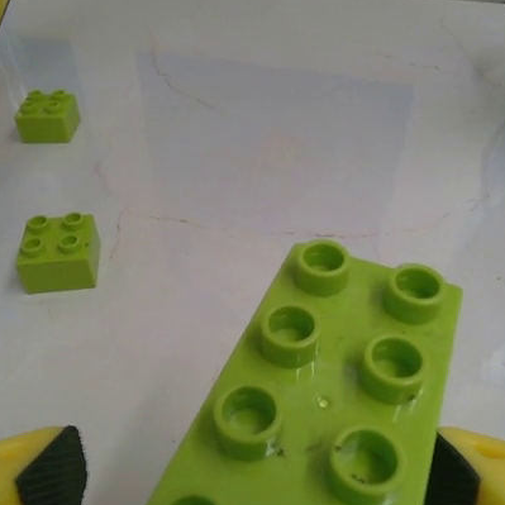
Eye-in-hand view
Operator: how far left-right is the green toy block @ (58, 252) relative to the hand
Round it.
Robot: Left by 3 inches.
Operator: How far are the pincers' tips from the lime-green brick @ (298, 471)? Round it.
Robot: Approximately 1 inch.
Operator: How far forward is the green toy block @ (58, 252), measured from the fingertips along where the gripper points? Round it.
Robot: Approximately 5 inches.
